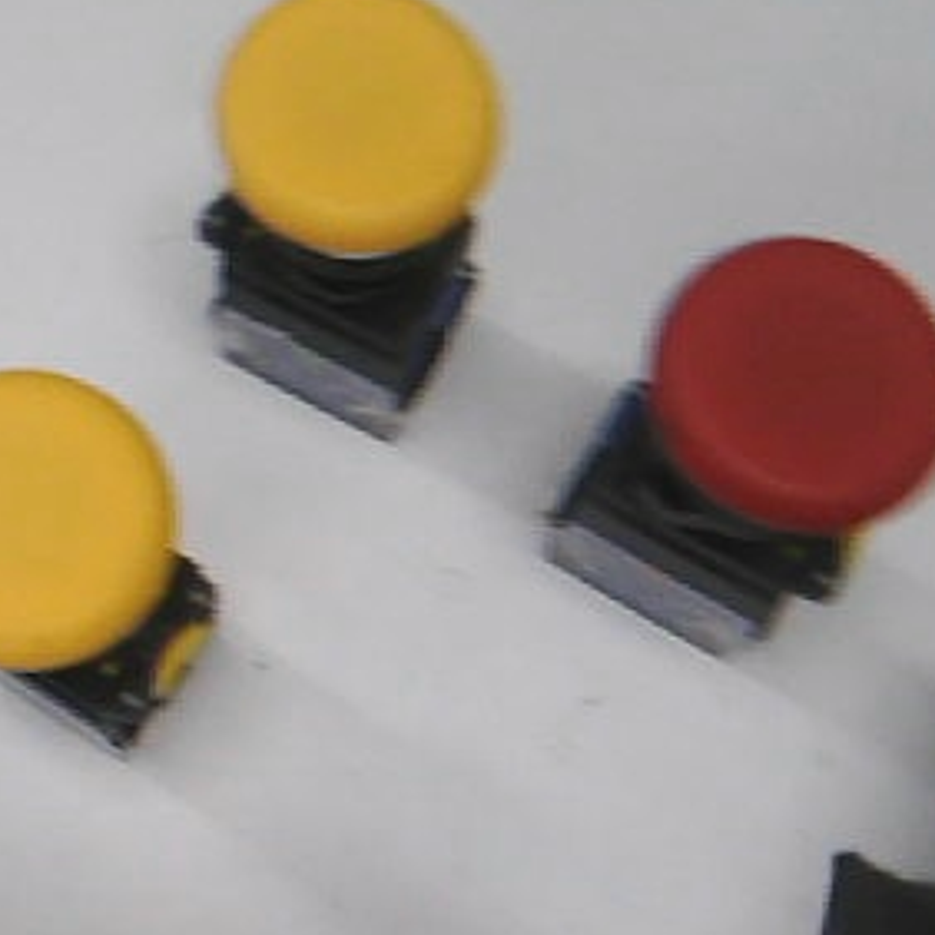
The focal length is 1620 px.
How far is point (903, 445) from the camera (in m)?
0.20
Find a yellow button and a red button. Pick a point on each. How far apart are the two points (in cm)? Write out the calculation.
Yellow button: pixel (359, 124), depth ≈ 21.3 cm
Red button: pixel (804, 363), depth ≈ 20.4 cm
Gap in the image plane ≈ 6.4 cm
Depth gap = 21.3 - 20.4 = 0.9 cm
Straight-line distance = √(gap in the image plane² + depth gap²) = √(6.4² + 0.9²) = 6.5 cm
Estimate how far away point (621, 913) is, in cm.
26.0
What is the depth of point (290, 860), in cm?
26.3
